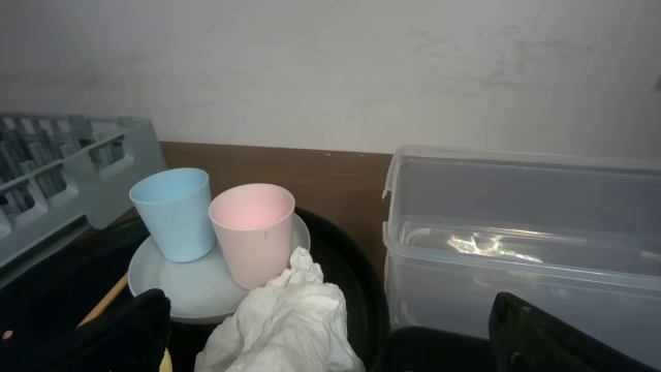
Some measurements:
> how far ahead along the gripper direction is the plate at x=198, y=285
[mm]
191 mm
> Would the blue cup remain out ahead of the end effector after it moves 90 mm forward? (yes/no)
Yes
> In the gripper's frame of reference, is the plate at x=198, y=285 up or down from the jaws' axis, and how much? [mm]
Down by 161 mm
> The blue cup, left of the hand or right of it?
Left
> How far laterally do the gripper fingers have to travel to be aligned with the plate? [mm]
Left by 131 mm
